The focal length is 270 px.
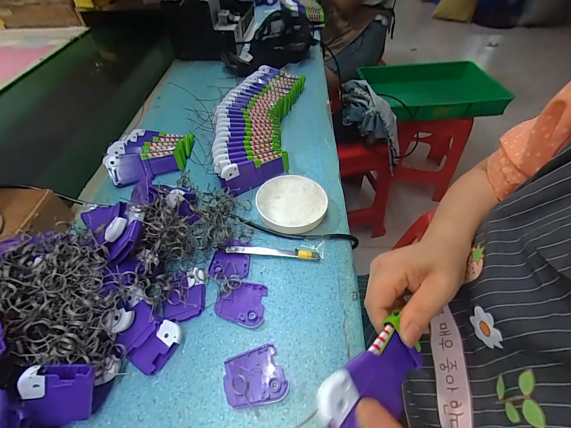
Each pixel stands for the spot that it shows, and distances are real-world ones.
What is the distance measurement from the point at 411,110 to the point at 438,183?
488 millimetres

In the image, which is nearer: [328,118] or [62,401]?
[62,401]

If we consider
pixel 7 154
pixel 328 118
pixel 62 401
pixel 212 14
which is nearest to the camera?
pixel 62 401

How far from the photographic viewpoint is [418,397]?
272 millimetres

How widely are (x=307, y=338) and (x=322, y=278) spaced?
7.7 cm

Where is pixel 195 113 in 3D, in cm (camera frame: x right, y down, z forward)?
(-20.1, -22.3, 60.6)

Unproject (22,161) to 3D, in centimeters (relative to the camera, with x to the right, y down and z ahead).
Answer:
(-134.2, -26.8, 138.9)

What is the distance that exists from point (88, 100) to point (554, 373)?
1597mm

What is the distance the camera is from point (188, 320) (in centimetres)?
32.2

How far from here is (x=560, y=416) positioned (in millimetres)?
173

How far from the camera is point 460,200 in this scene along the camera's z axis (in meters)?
0.362

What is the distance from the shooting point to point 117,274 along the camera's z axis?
1.001ft

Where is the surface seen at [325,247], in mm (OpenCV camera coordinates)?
(57, 47, 383)

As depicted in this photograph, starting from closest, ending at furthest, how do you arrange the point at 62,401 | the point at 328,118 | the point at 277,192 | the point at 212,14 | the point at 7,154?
1. the point at 62,401
2. the point at 277,192
3. the point at 328,118
4. the point at 212,14
5. the point at 7,154

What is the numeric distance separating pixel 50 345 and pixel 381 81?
139.9cm

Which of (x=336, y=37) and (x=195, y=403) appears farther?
(x=336, y=37)

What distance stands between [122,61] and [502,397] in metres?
1.343

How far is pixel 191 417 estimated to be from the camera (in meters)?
0.265

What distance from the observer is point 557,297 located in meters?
0.190

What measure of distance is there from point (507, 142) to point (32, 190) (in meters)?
0.612

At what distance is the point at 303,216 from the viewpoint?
40.8 centimetres

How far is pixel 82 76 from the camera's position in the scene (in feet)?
3.687

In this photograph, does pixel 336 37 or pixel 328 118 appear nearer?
pixel 328 118
